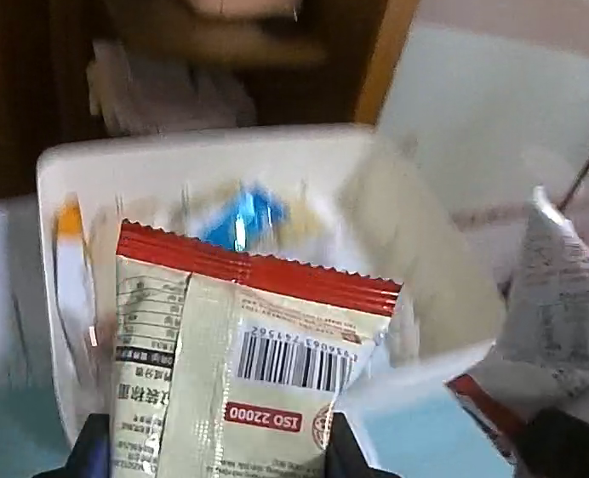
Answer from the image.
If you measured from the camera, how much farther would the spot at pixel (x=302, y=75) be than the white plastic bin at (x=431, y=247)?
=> 37.2 cm.
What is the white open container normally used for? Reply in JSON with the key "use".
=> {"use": "holding and storing items"}
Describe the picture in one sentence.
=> A gripper holds a cream packet with a red sealed edge in front of a white open container with a few blurry items inside.
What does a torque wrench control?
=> How tightly a fastener is turned
